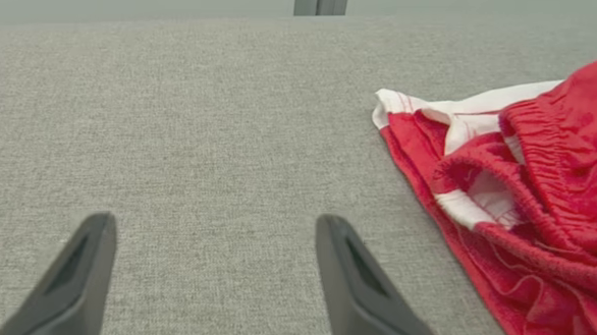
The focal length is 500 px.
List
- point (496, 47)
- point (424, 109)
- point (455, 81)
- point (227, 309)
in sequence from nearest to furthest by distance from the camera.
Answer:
point (227, 309), point (424, 109), point (455, 81), point (496, 47)

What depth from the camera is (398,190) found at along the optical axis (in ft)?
0.780

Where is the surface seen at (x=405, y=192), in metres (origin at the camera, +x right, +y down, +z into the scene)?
(0.047, 0.012, 0.237)

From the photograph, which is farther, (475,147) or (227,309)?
(475,147)

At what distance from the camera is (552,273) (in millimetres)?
178

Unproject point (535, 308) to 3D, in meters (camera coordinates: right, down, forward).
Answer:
(0.078, 0.047, 0.179)

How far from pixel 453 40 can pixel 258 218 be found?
23.9 centimetres

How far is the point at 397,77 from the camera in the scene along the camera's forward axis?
32.6 centimetres

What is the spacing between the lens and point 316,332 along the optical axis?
176 mm

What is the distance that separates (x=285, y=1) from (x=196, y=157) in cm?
51.8

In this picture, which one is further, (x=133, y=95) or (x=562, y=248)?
(x=133, y=95)

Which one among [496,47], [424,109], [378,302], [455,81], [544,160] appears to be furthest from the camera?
[496,47]

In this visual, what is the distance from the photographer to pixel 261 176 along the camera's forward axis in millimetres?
235

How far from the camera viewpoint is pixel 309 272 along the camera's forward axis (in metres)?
0.195

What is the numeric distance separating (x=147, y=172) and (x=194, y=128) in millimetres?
42

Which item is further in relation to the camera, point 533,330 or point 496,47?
point 496,47

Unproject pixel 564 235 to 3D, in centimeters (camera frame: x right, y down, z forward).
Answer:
(9.1, 2.4, 19.0)

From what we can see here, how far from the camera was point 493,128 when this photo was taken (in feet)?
0.835

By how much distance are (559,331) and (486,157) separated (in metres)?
0.068

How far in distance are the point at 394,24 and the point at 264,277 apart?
280 mm

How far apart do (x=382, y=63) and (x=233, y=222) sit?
176 millimetres

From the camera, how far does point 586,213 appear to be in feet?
0.696

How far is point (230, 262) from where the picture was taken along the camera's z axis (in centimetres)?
19.3
